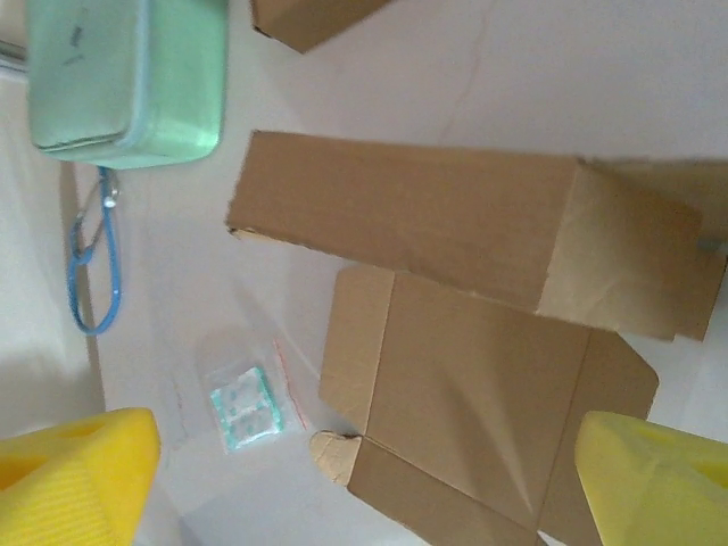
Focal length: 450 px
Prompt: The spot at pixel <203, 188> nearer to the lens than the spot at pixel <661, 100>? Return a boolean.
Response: False

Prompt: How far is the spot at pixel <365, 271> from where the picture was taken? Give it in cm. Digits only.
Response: 36.2

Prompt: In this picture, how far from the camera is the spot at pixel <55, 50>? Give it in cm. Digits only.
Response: 47.8

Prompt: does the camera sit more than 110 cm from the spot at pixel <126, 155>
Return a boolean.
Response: False

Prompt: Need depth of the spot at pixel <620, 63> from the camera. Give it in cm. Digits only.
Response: 25.1

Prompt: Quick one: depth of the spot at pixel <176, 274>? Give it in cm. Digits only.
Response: 52.3

